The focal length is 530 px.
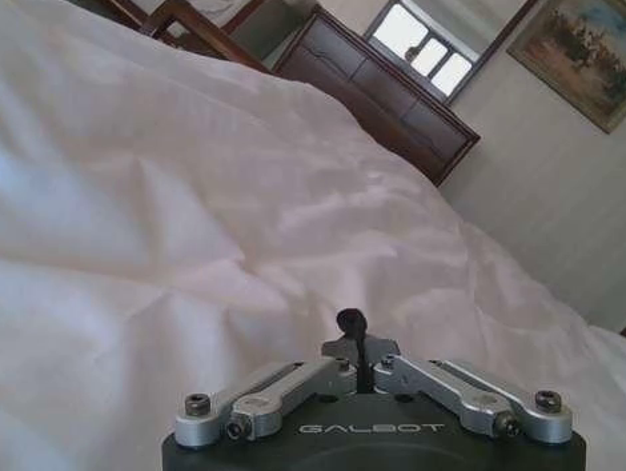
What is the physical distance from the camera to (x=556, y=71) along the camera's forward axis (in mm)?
3060

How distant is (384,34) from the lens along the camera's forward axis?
3.181 metres

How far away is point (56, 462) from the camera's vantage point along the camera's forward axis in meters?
0.136

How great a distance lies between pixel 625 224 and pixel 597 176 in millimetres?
348

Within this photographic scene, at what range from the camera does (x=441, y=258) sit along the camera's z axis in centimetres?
66.5

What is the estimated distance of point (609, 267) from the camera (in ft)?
10.607

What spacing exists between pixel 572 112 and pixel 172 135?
3254 millimetres

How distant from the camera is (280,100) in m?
0.765

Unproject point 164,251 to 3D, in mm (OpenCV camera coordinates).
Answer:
(-76, 8, 271)

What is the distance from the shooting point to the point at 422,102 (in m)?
2.807

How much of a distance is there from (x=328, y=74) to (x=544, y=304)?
85.38 inches

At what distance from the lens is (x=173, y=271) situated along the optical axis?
0.259 m

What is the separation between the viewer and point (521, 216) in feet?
10.755

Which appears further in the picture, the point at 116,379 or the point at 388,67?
the point at 388,67

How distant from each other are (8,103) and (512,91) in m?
3.299

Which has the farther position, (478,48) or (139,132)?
(478,48)

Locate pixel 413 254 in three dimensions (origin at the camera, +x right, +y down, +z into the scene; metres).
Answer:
(0.110, 0.020, 0.572)

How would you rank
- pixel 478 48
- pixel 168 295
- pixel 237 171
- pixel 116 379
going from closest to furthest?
1. pixel 116 379
2. pixel 168 295
3. pixel 237 171
4. pixel 478 48

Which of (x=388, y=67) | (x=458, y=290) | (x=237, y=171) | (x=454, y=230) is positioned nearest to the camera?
(x=237, y=171)

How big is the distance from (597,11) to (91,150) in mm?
3440

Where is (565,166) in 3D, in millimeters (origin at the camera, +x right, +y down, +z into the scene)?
(1550, -425, 3166)

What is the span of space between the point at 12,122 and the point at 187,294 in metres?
0.108

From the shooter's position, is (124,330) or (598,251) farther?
(598,251)
